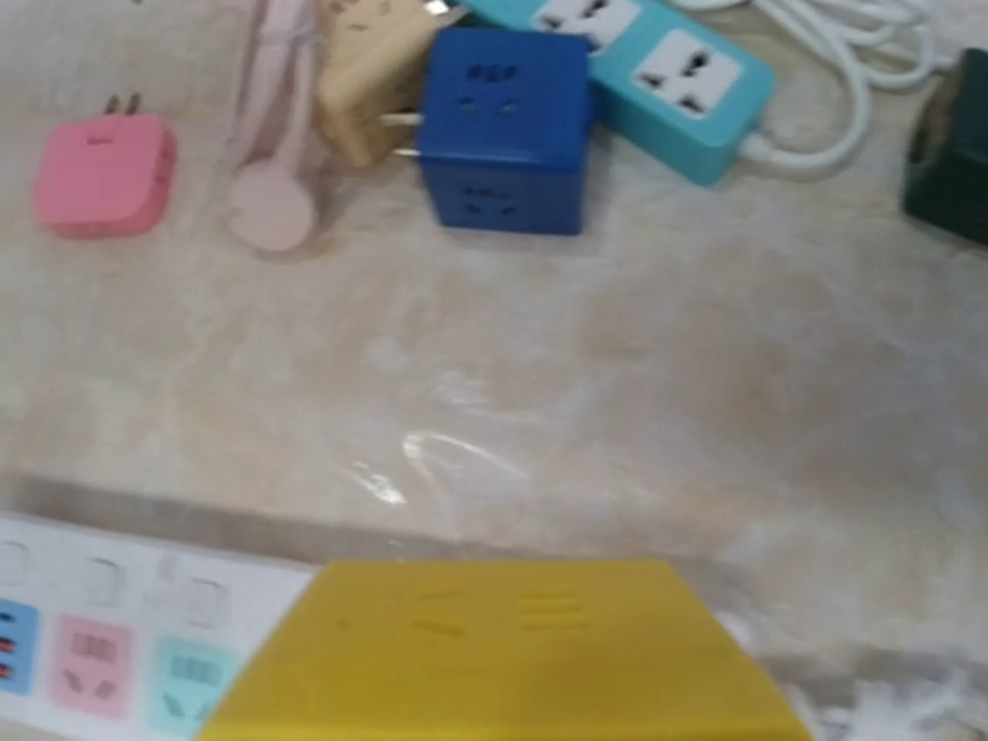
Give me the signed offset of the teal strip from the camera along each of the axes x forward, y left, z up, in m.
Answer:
(0.299, -0.065, 0.120)
